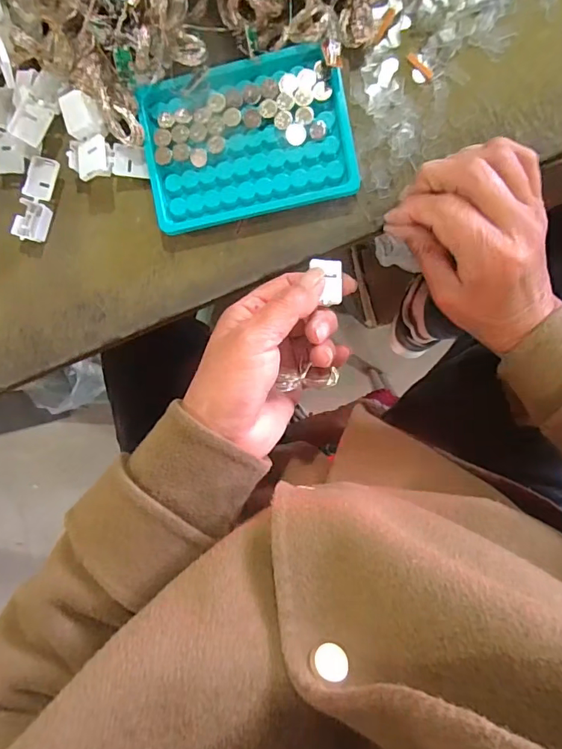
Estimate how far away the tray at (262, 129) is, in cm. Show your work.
Edges: (146, 161), (348, 115)
Physical size ≈ 13.1 cm
Apparent size = √((348 - 146)² + (161 - 115)²) = 207 px
Focal length ≈ 470 px
Distance = focal length · physical size / apparent size = 470 · 13.1 / 207 = 29.7 cm
